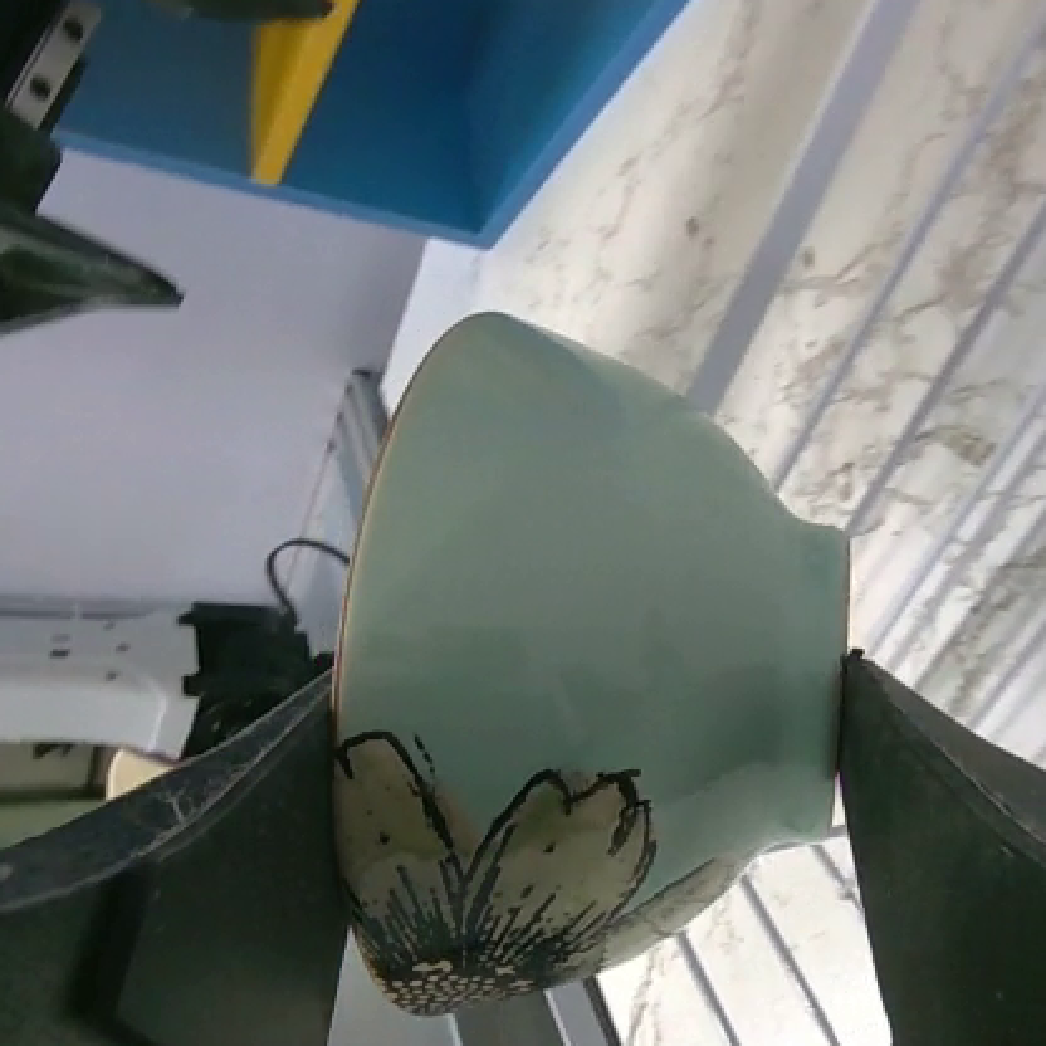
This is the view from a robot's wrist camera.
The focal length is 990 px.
Q1. How wide must the gripper open to fit around the pale green bowl near x=592, y=644?
A1. 7.0 cm

Q2. Where along the depth axis is the pale green bowl near x=592, y=644, counting from the camera?
A2. 12.9 cm

